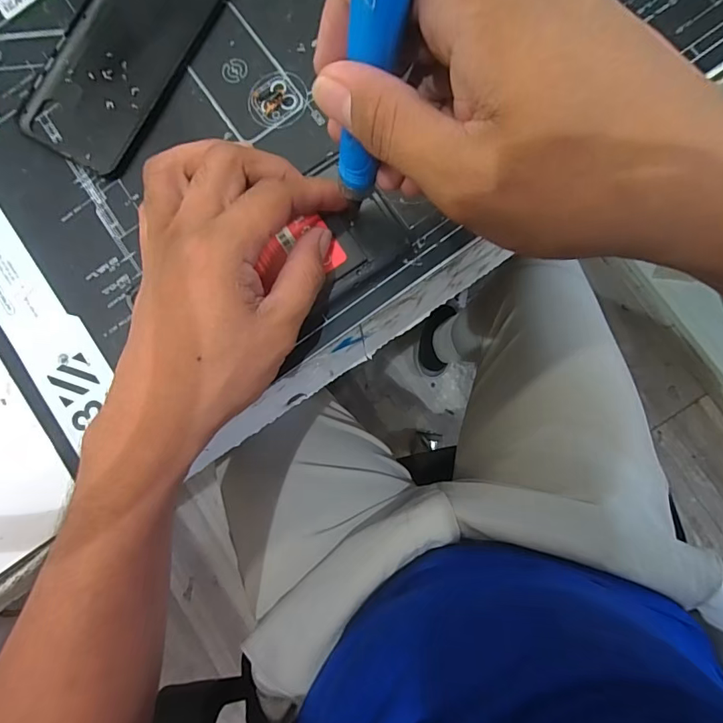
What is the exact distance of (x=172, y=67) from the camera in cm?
29.3

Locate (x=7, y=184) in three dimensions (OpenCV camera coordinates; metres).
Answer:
(-0.222, -0.110, 0.292)

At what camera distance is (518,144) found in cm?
13.1

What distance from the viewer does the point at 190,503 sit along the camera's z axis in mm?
1055

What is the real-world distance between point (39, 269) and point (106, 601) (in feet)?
0.661

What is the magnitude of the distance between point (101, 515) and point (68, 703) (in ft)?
0.298

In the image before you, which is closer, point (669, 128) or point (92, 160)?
point (669, 128)

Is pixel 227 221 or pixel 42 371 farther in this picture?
pixel 42 371

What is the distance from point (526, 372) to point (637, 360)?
71.1cm

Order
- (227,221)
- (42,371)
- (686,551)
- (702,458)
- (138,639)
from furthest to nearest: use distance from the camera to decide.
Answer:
(702,458) → (686,551) → (42,371) → (138,639) → (227,221)

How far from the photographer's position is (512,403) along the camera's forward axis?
472mm

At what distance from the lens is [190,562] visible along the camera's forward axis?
1.047m

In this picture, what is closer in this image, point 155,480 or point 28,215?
point 155,480

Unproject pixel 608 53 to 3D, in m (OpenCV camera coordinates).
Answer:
(0.065, -0.080, 0.124)

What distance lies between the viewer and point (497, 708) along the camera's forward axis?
0.221 m

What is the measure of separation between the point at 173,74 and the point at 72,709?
34.9 centimetres

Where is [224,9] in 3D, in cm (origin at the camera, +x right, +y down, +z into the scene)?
(-8.6, -21.9, 29.5)

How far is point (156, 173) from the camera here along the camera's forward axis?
0.715 ft

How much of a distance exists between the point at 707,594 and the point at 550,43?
0.391 meters

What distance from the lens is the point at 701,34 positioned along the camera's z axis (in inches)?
10.75

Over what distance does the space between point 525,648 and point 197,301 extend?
249mm

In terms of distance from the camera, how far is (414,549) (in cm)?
36.5

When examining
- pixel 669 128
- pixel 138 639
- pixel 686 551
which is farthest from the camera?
pixel 686 551
